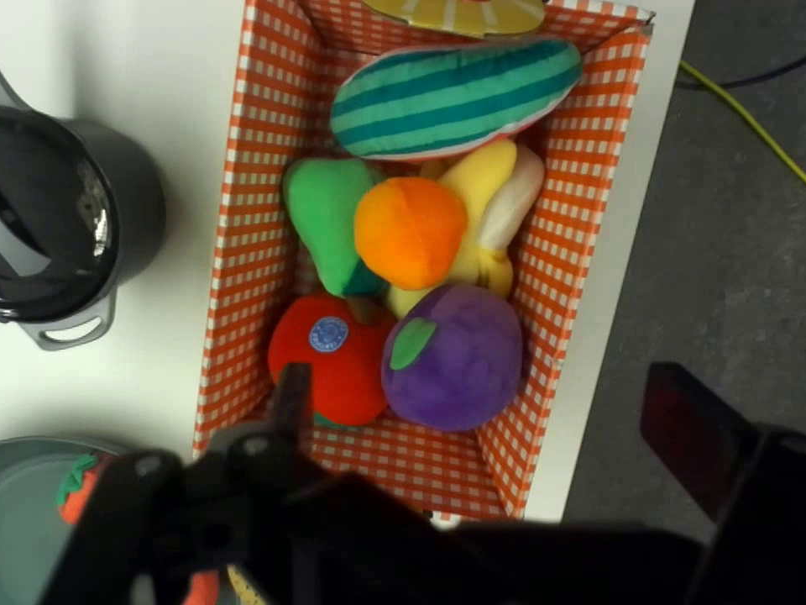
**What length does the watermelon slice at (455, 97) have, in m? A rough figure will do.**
0.12m

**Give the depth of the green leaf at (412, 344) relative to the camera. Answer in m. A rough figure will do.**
0.29m

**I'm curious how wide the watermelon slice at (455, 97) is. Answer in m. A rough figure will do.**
0.04m

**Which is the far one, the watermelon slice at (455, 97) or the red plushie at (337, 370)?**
the red plushie

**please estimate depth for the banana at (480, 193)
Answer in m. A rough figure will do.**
0.31m

